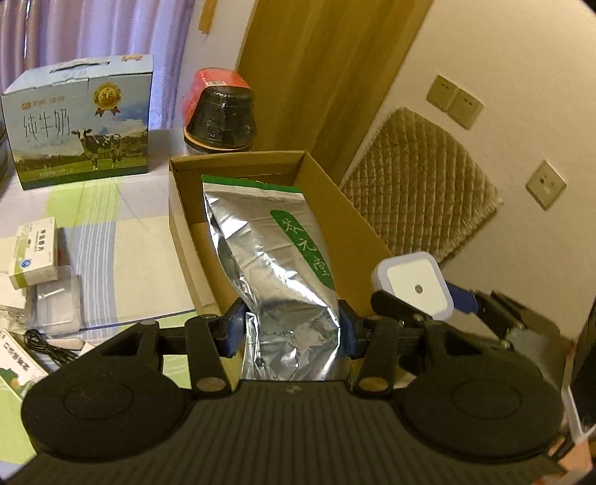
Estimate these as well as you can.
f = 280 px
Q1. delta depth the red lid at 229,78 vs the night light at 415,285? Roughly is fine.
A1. around 0.22 m

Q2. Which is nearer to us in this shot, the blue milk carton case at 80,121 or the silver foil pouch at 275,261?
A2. the silver foil pouch

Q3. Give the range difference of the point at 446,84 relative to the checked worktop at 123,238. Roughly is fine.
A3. around 0.24 m

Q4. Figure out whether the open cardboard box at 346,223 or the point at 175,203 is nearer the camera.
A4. the point at 175,203

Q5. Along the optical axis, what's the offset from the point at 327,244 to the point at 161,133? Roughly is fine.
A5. around 0.13 m

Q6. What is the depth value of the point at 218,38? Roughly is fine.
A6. around 0.63 m

